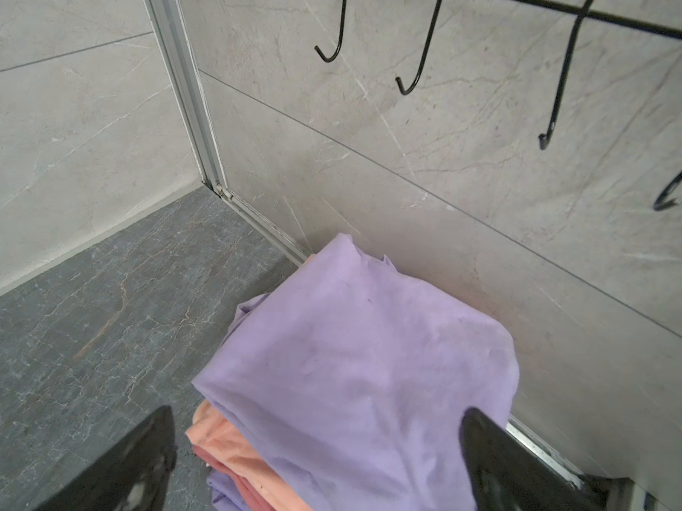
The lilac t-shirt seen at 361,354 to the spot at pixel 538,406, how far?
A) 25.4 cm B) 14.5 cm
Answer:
A
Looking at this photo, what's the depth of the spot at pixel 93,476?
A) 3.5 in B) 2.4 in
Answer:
B
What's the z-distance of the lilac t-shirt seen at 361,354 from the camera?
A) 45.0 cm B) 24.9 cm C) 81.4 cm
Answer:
B
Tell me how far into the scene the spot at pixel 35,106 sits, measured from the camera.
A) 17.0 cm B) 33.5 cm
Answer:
B
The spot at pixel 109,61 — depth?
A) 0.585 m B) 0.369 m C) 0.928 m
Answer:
B
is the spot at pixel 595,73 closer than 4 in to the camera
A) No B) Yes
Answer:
A
